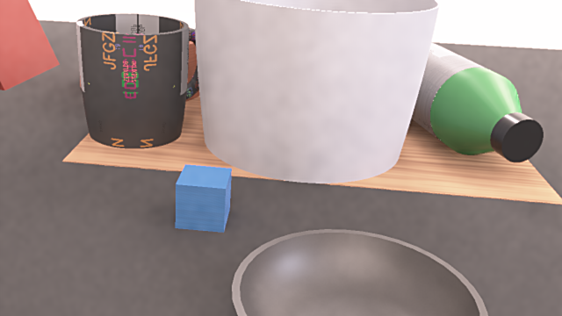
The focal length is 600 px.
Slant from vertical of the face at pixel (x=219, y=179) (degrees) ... 90
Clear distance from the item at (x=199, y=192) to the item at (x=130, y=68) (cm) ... 8.2
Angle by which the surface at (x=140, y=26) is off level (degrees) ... 90
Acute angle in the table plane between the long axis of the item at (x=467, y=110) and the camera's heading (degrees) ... 17
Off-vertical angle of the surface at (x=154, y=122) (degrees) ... 6
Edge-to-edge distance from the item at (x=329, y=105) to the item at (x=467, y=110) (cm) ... 1.4
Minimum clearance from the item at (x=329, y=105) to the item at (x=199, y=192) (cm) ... 4.6
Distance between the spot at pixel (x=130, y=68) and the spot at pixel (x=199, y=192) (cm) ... 11.6
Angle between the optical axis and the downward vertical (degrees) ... 67
